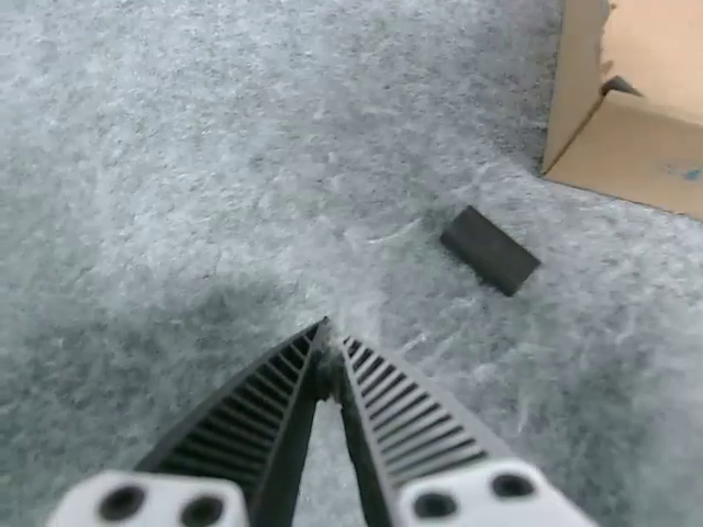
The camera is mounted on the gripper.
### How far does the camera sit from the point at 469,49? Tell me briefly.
About 23.1 cm.

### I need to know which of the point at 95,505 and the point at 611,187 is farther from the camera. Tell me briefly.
I'd go with the point at 611,187.

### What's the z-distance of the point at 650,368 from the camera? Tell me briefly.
17.7 cm or so.

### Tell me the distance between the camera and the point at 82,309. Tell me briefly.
Somewhere near 17.3 cm.

